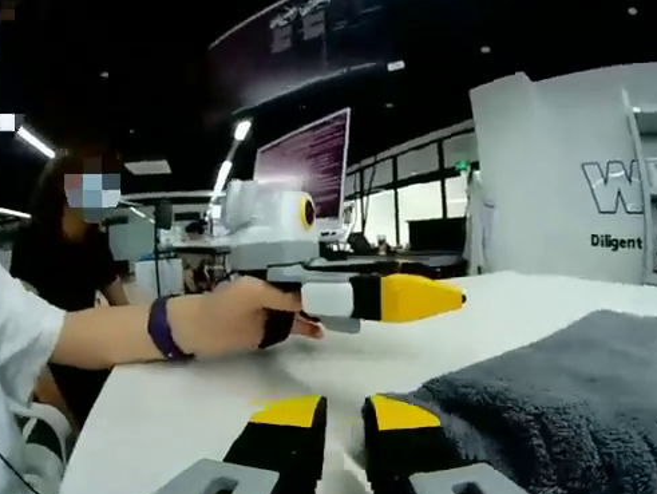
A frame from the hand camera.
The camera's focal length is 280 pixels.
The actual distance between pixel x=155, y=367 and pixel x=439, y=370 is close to 11 inches.
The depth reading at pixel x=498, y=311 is 16 inches.
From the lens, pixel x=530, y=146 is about 82 inches away.
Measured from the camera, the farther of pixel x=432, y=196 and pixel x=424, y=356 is pixel x=432, y=196.
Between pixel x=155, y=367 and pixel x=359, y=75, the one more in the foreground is pixel x=155, y=367.
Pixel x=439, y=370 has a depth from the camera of 9 inches.
